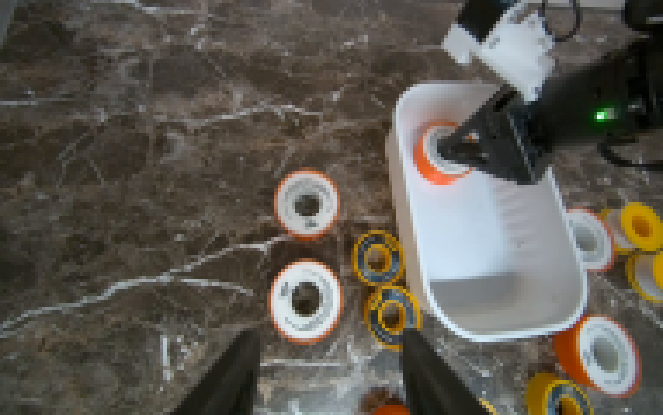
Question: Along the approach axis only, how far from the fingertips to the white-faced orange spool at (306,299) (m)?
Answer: 0.117 m

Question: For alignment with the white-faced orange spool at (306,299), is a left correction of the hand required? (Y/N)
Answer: Y

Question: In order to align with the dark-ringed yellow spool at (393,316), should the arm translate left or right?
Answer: right

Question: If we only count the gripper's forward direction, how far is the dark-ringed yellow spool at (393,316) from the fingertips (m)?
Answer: 0.111 m

